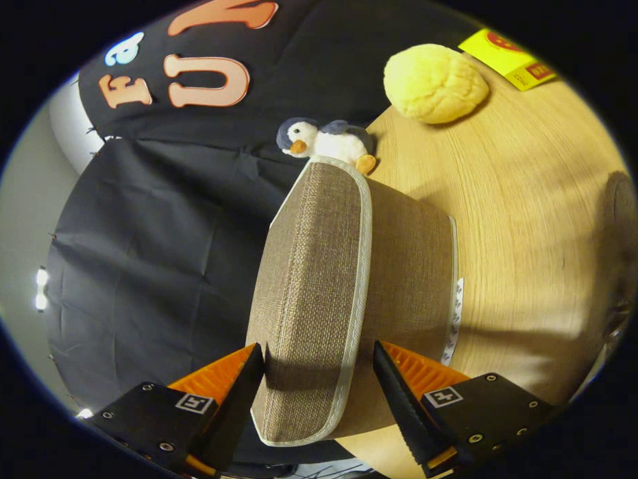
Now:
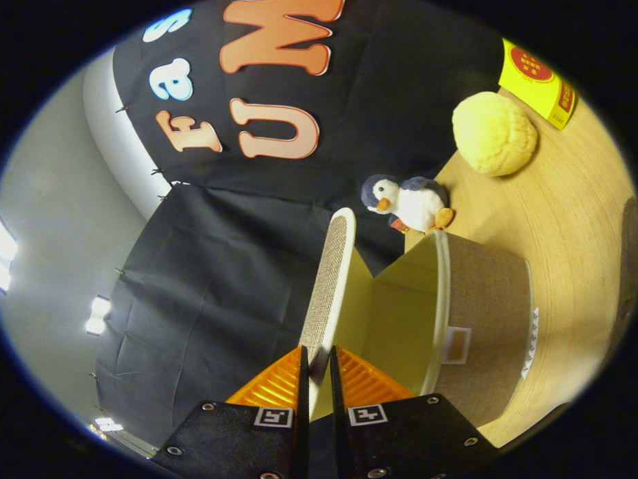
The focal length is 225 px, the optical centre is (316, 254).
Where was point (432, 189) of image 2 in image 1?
[355, 134]
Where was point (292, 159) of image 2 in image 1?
[220, 107]
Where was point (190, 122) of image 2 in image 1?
[127, 80]
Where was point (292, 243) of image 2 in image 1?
[216, 191]
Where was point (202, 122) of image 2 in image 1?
[137, 79]
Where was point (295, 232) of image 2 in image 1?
[220, 179]
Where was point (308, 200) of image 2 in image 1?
[235, 147]
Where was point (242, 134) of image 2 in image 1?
[172, 86]
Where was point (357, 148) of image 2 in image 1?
[287, 94]
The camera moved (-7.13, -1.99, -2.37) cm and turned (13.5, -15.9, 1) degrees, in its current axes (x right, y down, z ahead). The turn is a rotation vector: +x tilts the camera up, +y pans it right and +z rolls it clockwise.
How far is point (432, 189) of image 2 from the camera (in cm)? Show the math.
In image 1: (355, 134)
Lens distortion: too large to triangulate
Depth by eye ≈ 44.8 cm
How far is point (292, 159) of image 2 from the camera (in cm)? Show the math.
In image 1: (220, 107)
Lens distortion: too large to triangulate
Depth by eye ≈ 79.0 cm
